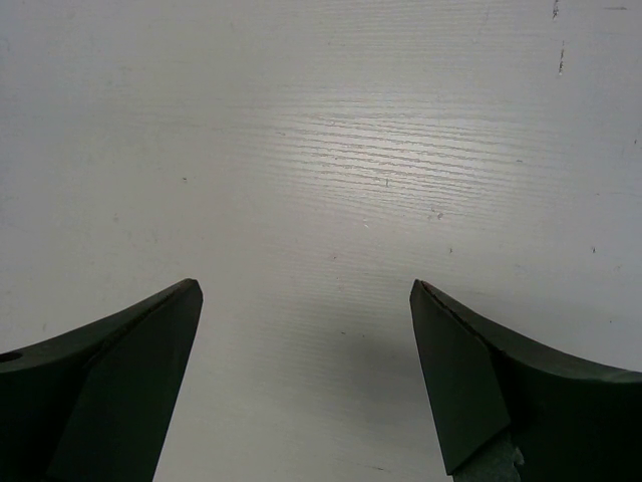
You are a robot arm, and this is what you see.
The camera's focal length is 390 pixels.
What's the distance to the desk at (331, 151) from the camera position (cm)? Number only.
26.8
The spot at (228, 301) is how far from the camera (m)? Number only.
0.293
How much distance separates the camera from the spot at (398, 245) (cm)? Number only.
26.0
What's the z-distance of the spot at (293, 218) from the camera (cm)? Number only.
27.7
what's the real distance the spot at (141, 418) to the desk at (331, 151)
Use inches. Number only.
8.1
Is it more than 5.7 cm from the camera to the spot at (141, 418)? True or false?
true
